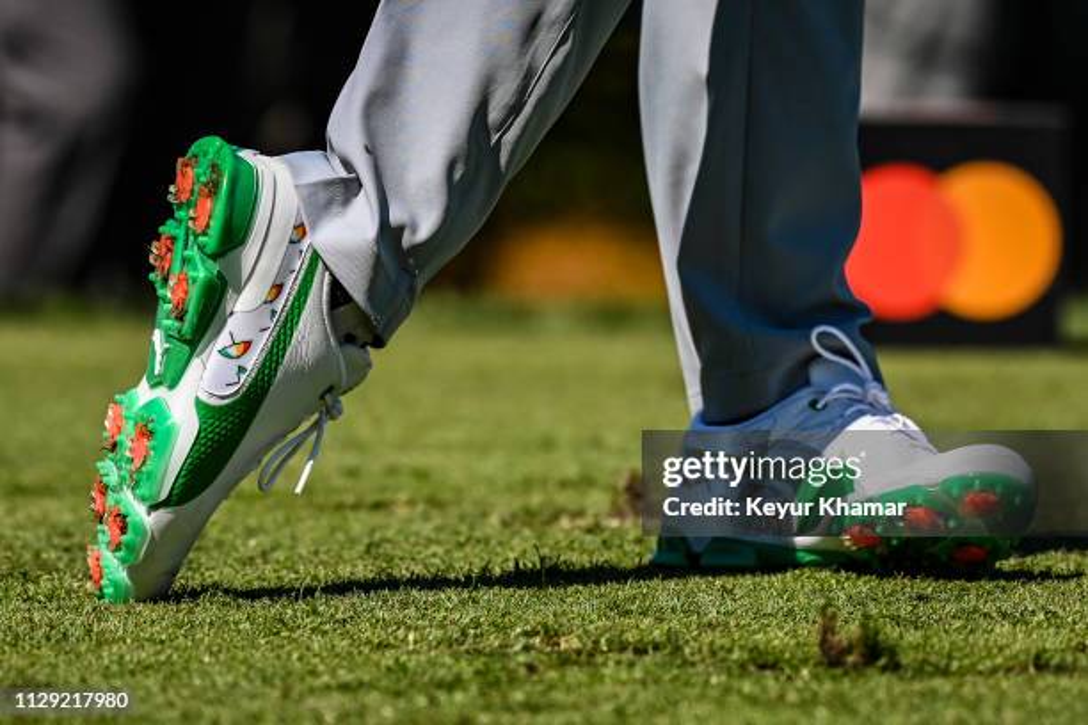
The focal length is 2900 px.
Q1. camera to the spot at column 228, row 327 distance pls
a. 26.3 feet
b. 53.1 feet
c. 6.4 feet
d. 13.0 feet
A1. c.

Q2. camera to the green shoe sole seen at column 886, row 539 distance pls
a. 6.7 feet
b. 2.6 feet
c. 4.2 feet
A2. a.

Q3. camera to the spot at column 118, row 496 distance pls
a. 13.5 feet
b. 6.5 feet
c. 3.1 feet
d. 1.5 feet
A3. b.

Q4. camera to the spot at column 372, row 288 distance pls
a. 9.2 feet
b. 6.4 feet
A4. b.

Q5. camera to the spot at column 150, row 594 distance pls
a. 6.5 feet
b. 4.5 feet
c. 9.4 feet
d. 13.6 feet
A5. a.

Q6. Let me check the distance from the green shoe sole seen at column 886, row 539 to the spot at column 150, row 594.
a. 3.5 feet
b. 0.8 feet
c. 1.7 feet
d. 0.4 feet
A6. c.

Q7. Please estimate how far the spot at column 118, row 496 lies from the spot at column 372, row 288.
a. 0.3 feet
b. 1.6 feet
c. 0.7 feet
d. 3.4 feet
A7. c.

